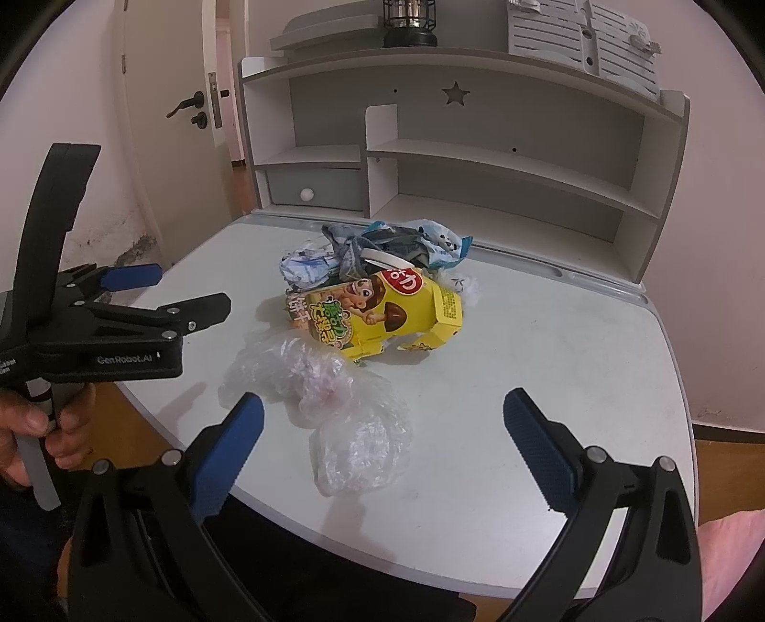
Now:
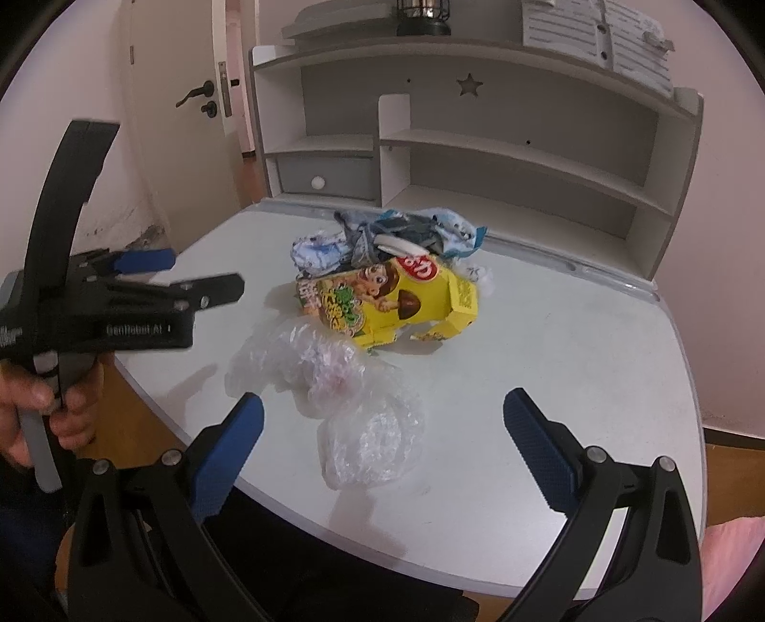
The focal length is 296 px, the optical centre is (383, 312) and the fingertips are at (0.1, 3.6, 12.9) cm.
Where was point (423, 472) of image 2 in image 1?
[412, 478]
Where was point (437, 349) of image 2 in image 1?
[424, 359]
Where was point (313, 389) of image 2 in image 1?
[304, 400]
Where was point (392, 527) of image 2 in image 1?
[384, 533]
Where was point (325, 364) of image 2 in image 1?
[315, 376]
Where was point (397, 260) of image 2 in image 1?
[383, 273]
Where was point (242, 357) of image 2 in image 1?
[234, 370]
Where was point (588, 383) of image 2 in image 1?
[580, 386]
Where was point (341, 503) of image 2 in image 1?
[333, 509]
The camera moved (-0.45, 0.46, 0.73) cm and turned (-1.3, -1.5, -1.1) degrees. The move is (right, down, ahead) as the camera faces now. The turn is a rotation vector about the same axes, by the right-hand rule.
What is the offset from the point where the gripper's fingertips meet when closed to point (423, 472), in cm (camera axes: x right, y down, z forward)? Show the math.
Same point in image 1: (412, 478)
Lens distortion: too large to triangulate
Depth ≈ 19.1 cm
Right of the camera ≈ 2.9 cm
Down from the camera ≈ 11.6 cm
From the fingertips = (right, down, depth) - fingertips = (2.9, 11.6, 19.1) - (0.1, 3.6, 12.9) = (2.8, 8.0, 6.2) cm
If I closed now, would that point be between the fingertips? no
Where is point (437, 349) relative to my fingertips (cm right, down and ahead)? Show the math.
Same point in image 1: (424, 359)
Lens distortion: small
Without the rotation = (424, 359) rotated by (1.3, 1.5, 1.1) degrees = (431, 353)
Shift in x = 431 - 437 = -6 px, too small to triangulate
Depth ≈ 27.0 cm
Right of the camera = (x - centre x) × depth / focal length = (437 - 383) × 27.0 / 296 = 4.9 cm
Down from the camera = (y - centre y) × depth / focal length = (349 - 312) × 27.0 / 296 = 3.4 cm
From the fingertips = (right, down, depth) - fingertips = (4.9, 3.4, 27.0) - (0.1, 3.6, 12.9) = (4.8, -0.2, 14.1) cm
If I closed now, would that point be between the fingertips? no
